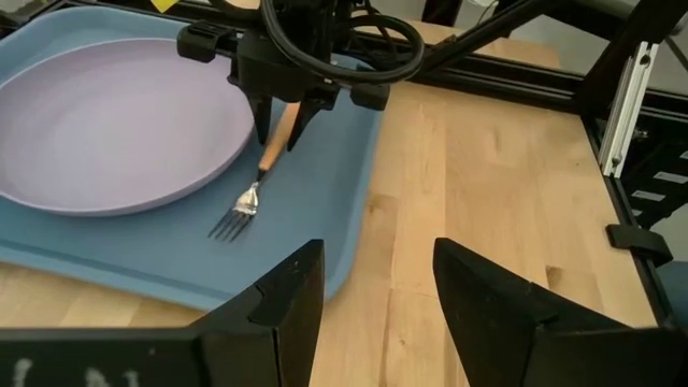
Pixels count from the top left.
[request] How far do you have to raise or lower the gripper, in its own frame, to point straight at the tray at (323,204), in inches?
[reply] down: 2.5
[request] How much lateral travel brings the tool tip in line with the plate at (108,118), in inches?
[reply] left: 10.2
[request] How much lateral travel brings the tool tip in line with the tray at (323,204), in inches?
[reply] left: 1.3
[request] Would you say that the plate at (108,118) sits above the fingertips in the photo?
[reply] yep
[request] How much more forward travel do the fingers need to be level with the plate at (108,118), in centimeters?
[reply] 26.6
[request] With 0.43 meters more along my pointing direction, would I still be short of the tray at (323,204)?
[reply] nope
